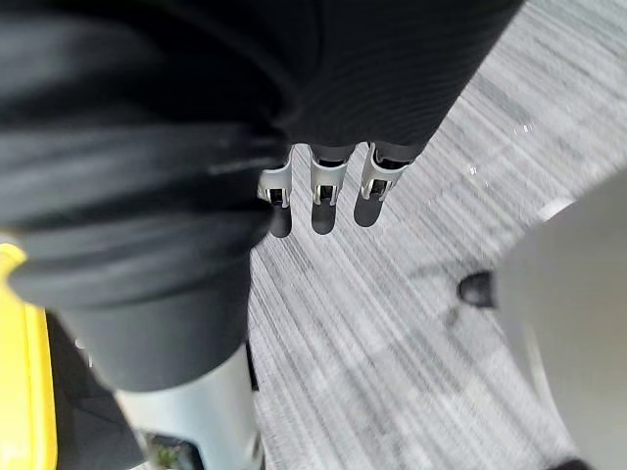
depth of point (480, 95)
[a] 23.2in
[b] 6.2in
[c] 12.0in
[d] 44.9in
[a]
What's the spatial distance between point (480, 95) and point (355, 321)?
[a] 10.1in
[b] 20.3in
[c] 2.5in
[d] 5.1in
[b]
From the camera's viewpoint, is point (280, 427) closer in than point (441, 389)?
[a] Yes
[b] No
[b]
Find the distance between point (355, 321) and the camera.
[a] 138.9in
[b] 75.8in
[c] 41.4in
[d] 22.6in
[d]
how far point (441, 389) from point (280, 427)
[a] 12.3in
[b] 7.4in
[a]
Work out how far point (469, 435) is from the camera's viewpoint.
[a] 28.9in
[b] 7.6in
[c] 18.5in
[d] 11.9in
[c]
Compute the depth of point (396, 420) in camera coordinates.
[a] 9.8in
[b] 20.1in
[b]
